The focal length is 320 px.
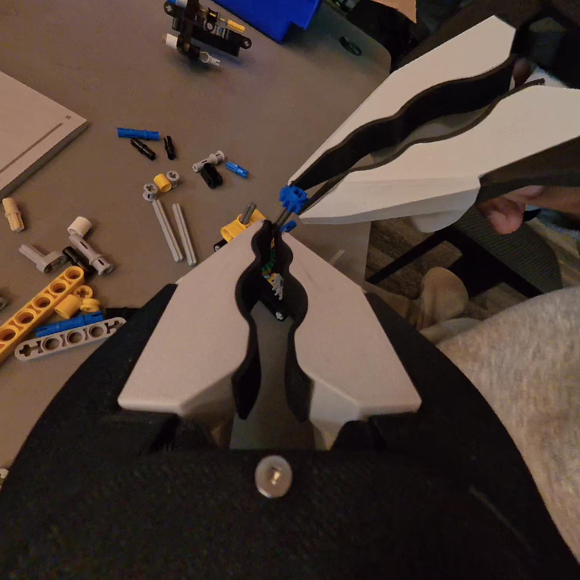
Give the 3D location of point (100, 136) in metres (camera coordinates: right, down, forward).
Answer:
(-0.113, -0.091, 0.176)

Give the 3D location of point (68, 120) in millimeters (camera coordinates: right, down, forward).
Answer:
(-126, -96, 166)

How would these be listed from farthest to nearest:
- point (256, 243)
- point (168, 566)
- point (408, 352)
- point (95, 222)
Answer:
point (95, 222) → point (256, 243) → point (408, 352) → point (168, 566)

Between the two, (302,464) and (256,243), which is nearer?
(302,464)

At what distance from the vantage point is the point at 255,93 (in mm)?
259

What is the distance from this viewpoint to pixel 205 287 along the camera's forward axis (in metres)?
0.10

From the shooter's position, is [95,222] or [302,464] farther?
[95,222]

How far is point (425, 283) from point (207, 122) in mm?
242

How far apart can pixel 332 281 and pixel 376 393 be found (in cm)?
3.9

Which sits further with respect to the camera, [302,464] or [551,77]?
[551,77]

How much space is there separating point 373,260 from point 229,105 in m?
1.15

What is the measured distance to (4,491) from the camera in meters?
0.05

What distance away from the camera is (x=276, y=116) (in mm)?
259

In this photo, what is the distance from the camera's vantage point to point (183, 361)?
74 mm

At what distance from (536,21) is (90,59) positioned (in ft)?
0.81

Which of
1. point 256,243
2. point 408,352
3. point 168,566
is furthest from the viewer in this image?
point 256,243

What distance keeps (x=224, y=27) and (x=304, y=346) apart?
285mm

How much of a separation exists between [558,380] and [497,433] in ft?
0.41

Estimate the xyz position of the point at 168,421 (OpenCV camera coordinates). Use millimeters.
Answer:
(-24, 25, 64)

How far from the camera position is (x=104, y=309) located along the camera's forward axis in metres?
0.14

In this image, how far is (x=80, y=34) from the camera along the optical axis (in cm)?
19.9

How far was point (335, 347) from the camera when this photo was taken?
0.08 metres

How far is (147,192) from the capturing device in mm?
168
